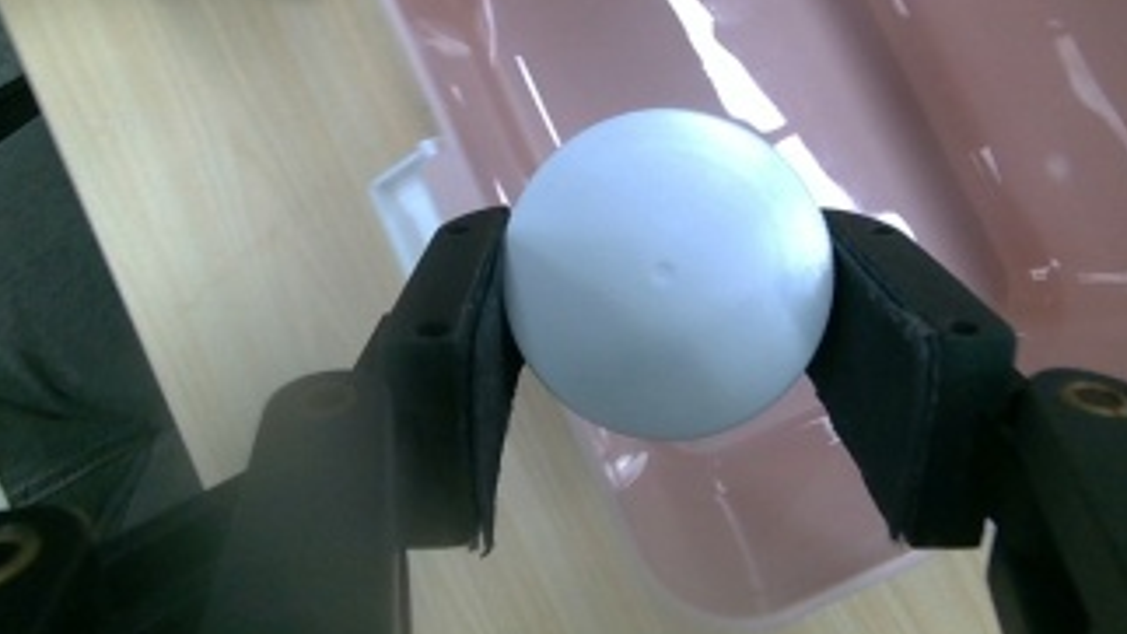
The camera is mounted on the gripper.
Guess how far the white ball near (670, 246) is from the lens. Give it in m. 0.083
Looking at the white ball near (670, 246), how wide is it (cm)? 3.7
